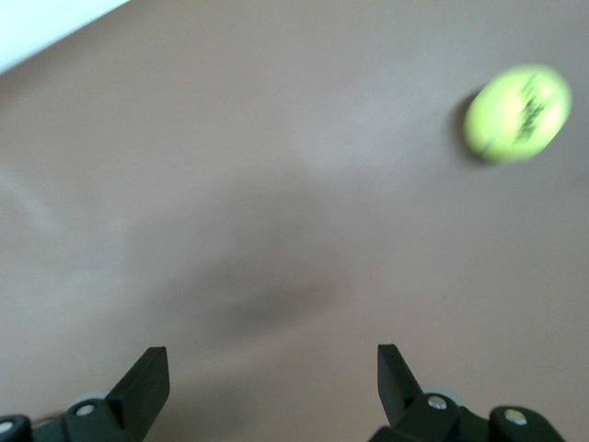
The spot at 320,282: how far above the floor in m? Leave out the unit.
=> 0.000
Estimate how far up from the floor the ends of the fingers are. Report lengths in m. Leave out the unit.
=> 0.189
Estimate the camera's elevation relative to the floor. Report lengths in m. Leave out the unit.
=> 0.341
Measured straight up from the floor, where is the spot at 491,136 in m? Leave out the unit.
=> 0.045
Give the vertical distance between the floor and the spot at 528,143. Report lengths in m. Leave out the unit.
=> 0.049
